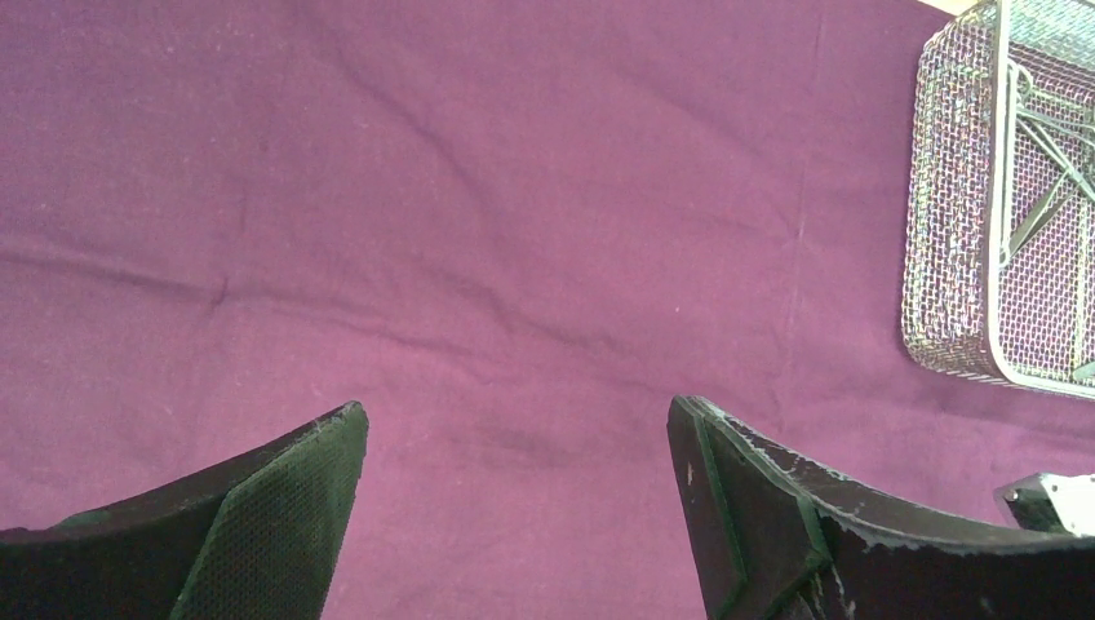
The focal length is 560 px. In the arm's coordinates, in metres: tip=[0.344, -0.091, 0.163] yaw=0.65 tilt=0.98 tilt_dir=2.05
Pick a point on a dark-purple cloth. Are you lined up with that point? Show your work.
Dark-purple cloth: at (504, 218)
Going straight down, the gripper lands at: (467, 393)
Gap right in the image ~ 0.017 m
Gap up in the image ~ 0.094 m
Image right, in the arm's axes = (cos(yaw), sin(yaw)) = (cos(0.65), sin(0.65)) = (0.796, 0.605)
Image up, in the arm's axes = (-sin(yaw), cos(yaw)) = (-0.605, 0.796)
Move = gap right * image right + gap up * image up = 0.017 * (0.796, 0.605) + 0.094 * (-0.605, 0.796) = (-0.043, 0.085) m
Target = tip + move = (0.344, -0.091) + (-0.043, 0.085) = (0.301, -0.006) m
Length of the move = sqrt((-0.043)**2 + 0.085**2) = 0.095 m
Lined up (within 0.02 m)? 0.095 >= 0.02, so no
